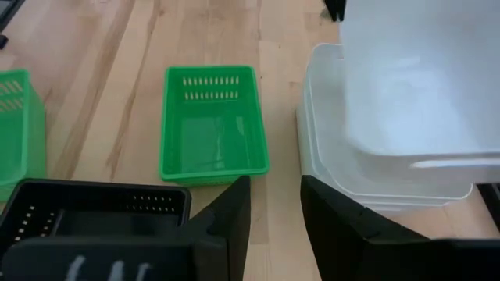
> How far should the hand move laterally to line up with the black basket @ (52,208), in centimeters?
20.7 cm left, approximately.
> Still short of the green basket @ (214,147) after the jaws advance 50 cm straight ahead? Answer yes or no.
No
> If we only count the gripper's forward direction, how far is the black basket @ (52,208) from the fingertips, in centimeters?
Estimated 11.4 cm.
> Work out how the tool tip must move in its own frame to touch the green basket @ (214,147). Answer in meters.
Go 0.057 m left, 0.064 m down and 0.204 m forward.
